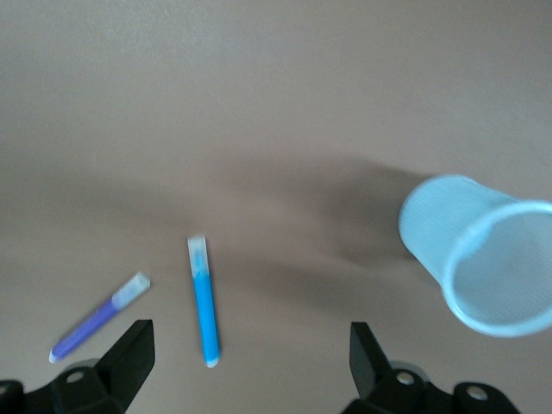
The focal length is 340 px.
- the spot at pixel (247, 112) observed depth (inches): 10.5
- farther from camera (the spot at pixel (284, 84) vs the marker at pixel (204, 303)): marker at pixel (204, 303)
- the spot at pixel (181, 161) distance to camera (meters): 0.277
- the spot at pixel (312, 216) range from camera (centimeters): 29.1
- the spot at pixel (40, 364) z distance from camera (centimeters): 33.7
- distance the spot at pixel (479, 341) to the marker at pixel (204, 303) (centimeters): 27.3
